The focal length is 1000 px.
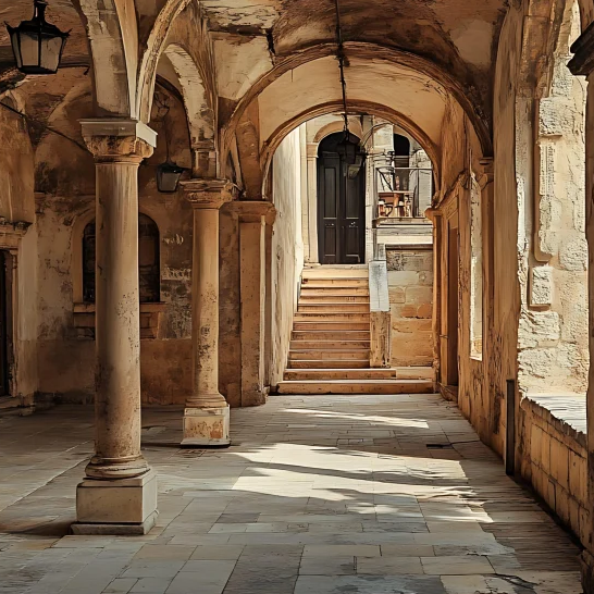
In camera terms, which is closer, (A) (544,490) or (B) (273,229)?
(A) (544,490)

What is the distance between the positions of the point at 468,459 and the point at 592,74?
5442mm

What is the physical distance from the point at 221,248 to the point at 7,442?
4.93 meters

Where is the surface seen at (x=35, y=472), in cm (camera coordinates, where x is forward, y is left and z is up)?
(911, 238, -160)

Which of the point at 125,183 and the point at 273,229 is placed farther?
the point at 273,229

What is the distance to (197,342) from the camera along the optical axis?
11.0 metres

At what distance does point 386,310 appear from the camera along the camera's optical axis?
18721mm

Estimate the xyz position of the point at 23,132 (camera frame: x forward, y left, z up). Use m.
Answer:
(14.25, 3.97, 2.39)

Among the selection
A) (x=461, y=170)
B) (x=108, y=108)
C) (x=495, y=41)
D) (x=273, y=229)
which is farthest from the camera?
(x=273, y=229)

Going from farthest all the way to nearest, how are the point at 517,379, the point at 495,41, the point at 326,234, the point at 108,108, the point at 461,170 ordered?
the point at 326,234
the point at 461,170
the point at 495,41
the point at 517,379
the point at 108,108

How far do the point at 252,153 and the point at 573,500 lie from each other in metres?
9.73

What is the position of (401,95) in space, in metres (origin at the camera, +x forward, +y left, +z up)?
(15.07, -1.59, 3.06)

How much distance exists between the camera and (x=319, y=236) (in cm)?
2893

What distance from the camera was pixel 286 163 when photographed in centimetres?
1983

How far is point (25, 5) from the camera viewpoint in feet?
32.0

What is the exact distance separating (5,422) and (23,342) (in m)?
1.72

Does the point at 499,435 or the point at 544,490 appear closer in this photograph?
the point at 544,490

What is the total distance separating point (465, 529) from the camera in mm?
6710

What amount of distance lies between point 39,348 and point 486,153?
7.67 meters

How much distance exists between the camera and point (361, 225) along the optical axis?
29.0 meters

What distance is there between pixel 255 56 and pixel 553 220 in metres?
4.51

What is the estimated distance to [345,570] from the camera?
5.67 meters

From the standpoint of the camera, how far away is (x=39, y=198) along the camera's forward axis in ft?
48.5
